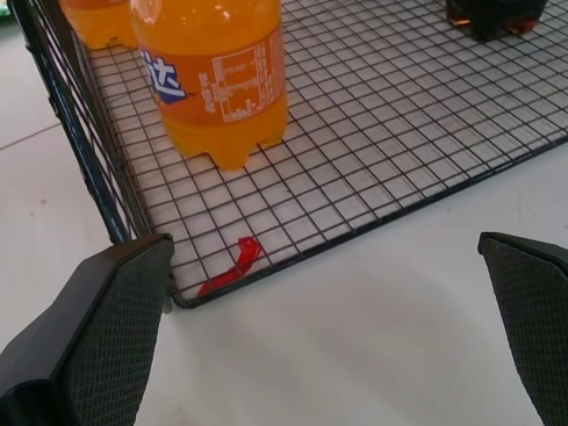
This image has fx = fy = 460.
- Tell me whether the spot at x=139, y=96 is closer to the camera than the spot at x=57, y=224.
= Nope.
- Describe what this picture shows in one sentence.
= Orange drink bottles stand on a black wire rack on a white surface, with a small red object near the rack's corner and dark gripper fingers at the photo's edges.
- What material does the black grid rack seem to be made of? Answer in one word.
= Metal
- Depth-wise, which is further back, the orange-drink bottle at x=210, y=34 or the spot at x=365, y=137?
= spot at x=365, y=137
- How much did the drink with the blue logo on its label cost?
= The photo can't tell us
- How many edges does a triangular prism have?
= Nine edges
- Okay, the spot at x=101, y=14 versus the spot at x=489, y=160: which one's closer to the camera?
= spot at x=489, y=160
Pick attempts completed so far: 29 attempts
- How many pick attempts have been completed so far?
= 29 attempts
